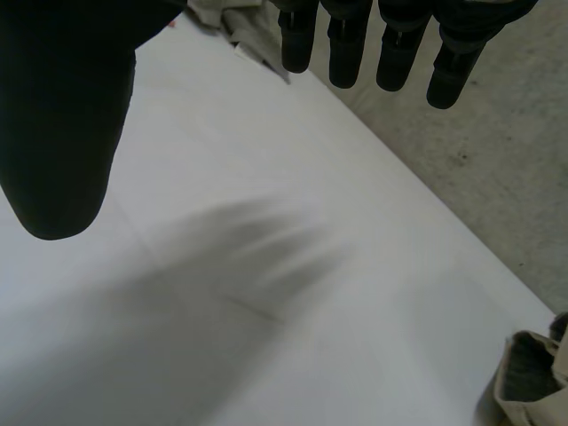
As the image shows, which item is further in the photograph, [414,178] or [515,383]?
[414,178]

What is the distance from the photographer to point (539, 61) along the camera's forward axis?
0.506 m

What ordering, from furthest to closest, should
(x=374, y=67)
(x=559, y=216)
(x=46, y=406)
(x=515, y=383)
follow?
(x=374, y=67) → (x=559, y=216) → (x=515, y=383) → (x=46, y=406)

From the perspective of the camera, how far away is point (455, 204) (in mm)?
608

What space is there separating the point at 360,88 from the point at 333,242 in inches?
17.98

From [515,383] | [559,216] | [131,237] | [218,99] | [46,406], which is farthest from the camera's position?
[559,216]

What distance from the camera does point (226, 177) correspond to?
283mm

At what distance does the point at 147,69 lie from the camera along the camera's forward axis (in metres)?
0.327

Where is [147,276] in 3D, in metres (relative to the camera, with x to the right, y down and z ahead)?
(-0.070, 0.035, 0.184)

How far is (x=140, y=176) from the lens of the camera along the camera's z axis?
23.0cm

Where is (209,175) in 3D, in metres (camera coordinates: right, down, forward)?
(-0.056, -0.027, 0.272)

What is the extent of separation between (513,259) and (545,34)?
1.123 feet

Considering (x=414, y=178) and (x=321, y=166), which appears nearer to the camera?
(x=321, y=166)

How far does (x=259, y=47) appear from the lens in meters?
0.529

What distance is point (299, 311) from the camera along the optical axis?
0.229m

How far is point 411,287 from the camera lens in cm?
33.3

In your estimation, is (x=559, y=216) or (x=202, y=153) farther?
(x=559, y=216)

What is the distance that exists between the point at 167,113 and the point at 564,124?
1.805ft

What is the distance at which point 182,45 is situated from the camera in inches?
16.25

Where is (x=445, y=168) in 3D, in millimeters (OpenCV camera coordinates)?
(287, -73, 606)

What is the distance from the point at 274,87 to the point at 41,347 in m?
0.437

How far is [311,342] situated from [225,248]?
80 mm

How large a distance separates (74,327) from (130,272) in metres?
0.038
